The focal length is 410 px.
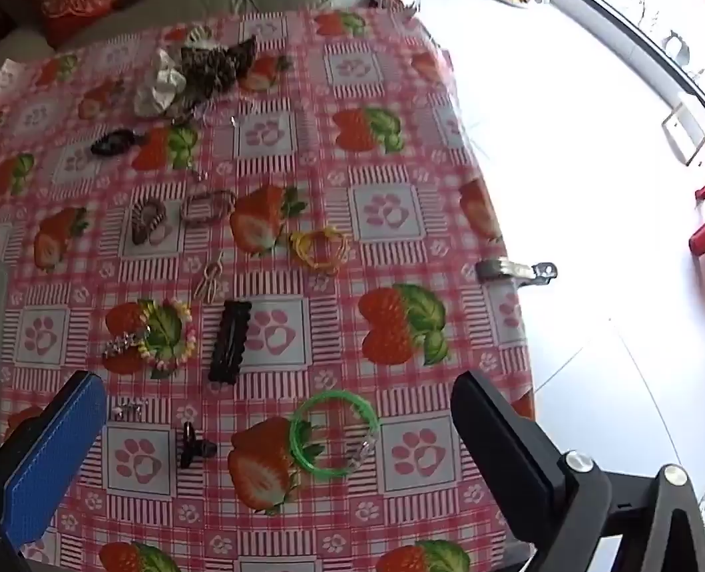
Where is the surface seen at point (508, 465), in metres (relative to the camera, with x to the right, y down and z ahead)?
(0.038, 0.042, 0.086)

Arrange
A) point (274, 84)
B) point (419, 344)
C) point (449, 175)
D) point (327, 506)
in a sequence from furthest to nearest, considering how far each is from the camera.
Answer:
1. point (274, 84)
2. point (449, 175)
3. point (419, 344)
4. point (327, 506)

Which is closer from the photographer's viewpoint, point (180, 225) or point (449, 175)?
point (180, 225)

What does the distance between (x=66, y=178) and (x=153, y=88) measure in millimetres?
166

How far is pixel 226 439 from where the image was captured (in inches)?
13.05

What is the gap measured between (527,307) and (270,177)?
33.81 inches

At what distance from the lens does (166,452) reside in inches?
12.62

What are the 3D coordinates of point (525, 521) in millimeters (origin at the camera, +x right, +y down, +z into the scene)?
(41, 53, 76)

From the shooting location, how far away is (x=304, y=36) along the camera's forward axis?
547 mm

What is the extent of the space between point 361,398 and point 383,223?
0.18m

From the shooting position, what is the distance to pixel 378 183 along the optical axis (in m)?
0.44

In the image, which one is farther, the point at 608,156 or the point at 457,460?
the point at 608,156

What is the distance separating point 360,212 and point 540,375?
0.81 m

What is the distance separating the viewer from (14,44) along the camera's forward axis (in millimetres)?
649

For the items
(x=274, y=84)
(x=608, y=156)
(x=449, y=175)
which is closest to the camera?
(x=449, y=175)

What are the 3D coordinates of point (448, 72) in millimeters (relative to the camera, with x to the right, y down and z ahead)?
(156, -314, 545)

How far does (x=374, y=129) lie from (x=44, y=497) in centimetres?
48.8

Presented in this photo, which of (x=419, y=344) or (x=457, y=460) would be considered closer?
(x=457, y=460)

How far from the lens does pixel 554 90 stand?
4.638 feet

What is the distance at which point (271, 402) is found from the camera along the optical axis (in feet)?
1.14

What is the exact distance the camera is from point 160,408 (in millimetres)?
335

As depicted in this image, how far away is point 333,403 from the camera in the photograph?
13.87 inches

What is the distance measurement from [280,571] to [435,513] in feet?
0.47
